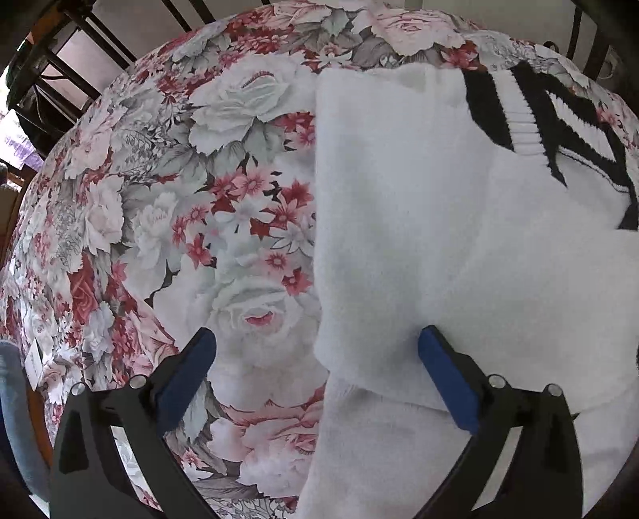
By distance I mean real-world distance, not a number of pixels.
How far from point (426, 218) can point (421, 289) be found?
3.9cm

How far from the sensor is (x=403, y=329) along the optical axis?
115 millimetres

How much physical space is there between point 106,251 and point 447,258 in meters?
0.23

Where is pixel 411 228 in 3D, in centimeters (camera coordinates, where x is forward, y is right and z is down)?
(12.2, 4.9, -2.1)

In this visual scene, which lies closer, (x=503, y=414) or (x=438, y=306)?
(x=503, y=414)

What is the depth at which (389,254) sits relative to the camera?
0.12m

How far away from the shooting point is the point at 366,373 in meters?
0.11

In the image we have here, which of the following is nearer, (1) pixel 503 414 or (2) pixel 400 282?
(1) pixel 503 414

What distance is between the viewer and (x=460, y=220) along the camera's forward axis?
12.1cm

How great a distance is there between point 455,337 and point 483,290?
3.2cm

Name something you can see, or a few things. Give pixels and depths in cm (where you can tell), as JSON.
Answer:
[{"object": "blue-clad leg", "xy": [16, 399]}, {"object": "small white knitted sweater", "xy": [419, 224], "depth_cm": 12.2}, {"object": "floral tablecloth", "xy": [224, 208]}]

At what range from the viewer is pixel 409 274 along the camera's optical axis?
0.393 feet

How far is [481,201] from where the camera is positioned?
0.12m

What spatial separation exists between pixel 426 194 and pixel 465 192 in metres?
0.03

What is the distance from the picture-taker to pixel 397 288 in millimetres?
118

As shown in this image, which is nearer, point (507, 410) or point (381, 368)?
point (507, 410)

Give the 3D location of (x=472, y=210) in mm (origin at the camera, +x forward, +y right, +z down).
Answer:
(121, 90, -34)

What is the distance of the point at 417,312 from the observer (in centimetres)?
11.7
